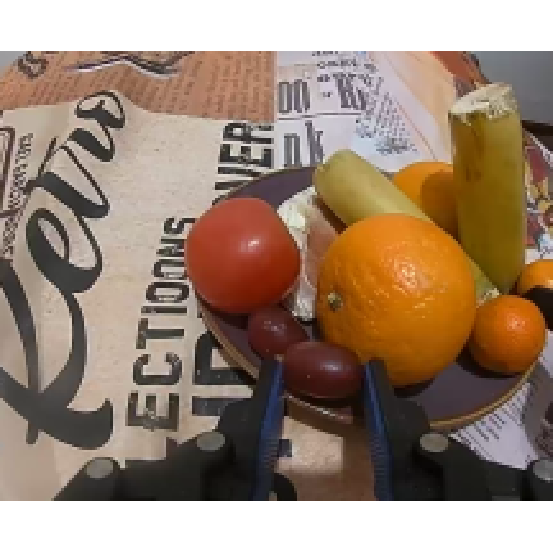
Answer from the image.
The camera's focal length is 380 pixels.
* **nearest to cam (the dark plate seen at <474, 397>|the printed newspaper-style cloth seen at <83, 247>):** dark plate
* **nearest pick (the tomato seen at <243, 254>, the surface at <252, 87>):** tomato seen at <243, 254>
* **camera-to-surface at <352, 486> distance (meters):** 0.131
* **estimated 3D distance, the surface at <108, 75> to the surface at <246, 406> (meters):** 0.322
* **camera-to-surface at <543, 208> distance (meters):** 0.251
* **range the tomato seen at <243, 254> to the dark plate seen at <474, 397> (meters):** 0.110
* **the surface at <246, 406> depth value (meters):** 0.097
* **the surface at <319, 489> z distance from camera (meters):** 0.130
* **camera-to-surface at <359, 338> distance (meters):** 0.124
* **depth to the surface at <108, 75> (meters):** 0.283
